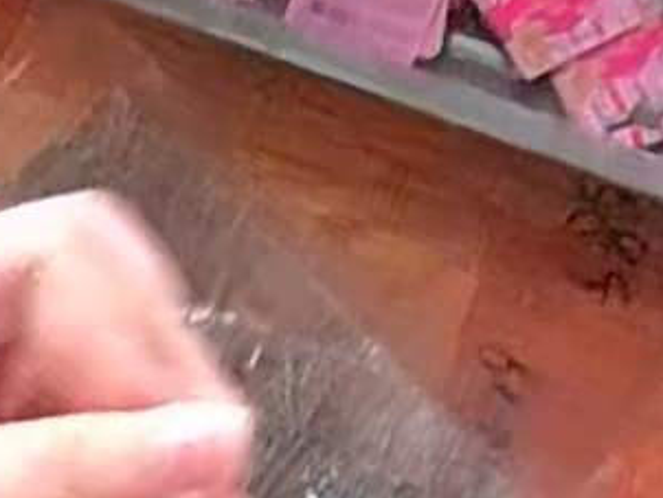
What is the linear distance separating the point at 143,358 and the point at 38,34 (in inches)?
9.86

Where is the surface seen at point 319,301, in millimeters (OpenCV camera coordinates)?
(-4, 16, 398)

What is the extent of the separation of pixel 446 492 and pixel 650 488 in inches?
2.33

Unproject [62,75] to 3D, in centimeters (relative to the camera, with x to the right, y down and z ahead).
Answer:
(-9.2, -5.9, 45.3)

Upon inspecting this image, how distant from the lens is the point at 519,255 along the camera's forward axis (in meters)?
0.407

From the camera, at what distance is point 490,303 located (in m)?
0.401

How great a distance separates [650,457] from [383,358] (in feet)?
0.275

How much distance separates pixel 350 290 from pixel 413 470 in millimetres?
59

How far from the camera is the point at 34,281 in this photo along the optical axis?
222 millimetres

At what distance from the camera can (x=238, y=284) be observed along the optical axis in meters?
0.394

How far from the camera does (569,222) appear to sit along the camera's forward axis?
0.410m

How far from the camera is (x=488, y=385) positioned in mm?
390

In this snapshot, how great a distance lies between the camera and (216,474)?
21.5 cm

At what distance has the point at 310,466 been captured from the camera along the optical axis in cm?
37.5

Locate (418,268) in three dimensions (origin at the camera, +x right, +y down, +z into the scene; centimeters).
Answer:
(2.7, 0.6, 40.6)

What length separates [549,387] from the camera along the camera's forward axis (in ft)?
1.279

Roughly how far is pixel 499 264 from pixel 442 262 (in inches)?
0.70
